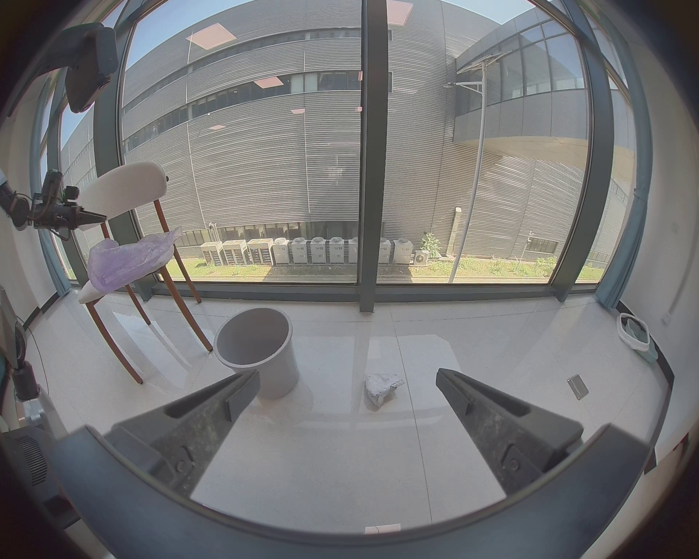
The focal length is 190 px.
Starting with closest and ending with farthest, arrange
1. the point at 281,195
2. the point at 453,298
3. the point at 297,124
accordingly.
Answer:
the point at 297,124 < the point at 281,195 < the point at 453,298

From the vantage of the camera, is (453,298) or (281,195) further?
(453,298)

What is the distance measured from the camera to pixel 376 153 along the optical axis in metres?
0.540

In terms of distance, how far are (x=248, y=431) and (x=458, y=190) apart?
3.969 feet

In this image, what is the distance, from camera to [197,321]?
0.788 m

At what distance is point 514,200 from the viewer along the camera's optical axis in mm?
731

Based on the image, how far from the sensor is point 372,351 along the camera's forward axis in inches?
27.88

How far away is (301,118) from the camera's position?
1.959ft

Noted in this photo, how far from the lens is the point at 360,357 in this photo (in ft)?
2.245

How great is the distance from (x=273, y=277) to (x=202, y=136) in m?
0.798

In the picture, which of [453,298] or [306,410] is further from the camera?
[453,298]

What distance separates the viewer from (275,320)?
0.566 meters

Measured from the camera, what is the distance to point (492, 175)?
0.684 meters

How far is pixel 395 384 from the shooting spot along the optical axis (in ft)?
1.727

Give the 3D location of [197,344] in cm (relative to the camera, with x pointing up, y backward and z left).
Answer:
(-28.3, -67.0, 66.7)

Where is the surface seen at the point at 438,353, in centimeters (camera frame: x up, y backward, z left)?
(-28.9, -67.6, -35.3)

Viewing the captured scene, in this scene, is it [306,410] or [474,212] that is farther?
[474,212]

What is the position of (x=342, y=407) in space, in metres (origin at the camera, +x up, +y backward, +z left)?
(-0.395, -0.524, 0.020)

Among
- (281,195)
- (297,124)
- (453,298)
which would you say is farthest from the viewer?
(453,298)

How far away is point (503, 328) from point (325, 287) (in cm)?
93.0

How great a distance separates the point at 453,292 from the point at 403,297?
0.954 ft

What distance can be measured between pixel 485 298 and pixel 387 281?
1.994ft

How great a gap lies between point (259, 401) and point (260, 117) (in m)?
1.069
